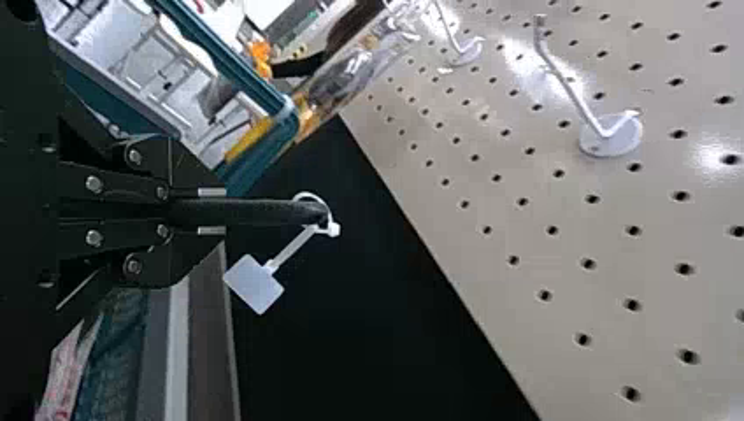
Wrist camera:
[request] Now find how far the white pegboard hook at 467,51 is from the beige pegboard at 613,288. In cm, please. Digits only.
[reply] 25.8
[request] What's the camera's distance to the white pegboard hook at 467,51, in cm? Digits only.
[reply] 36.5
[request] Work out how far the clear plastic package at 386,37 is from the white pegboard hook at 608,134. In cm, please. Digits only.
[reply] 19.5
